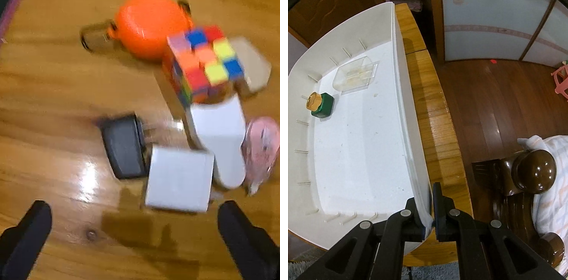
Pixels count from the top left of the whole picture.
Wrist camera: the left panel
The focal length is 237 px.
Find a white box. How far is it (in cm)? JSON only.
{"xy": [180, 185], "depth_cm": 19.3}
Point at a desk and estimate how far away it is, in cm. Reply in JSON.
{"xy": [63, 98], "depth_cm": 24.3}
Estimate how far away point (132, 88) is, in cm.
24.1
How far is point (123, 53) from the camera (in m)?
0.248
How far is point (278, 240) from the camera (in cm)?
20.6
